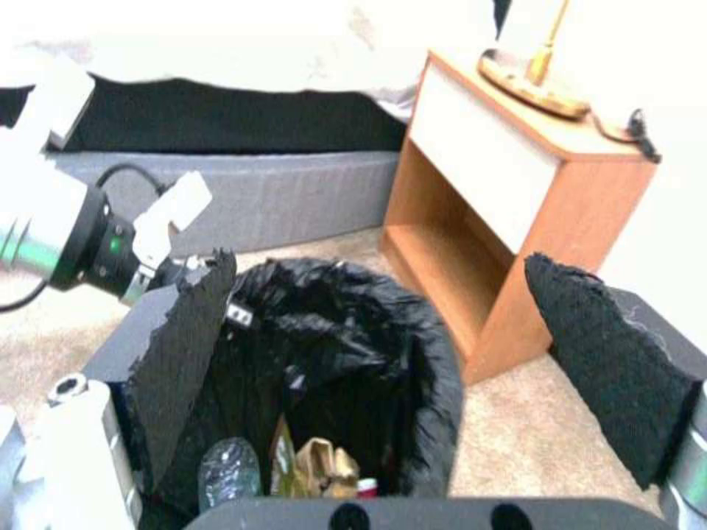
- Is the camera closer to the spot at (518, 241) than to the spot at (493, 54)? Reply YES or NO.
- YES
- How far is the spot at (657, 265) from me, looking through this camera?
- 29.4 inches
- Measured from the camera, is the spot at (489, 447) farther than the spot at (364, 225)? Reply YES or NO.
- NO
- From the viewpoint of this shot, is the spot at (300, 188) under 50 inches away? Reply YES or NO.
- YES
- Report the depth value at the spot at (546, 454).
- 29.2 inches
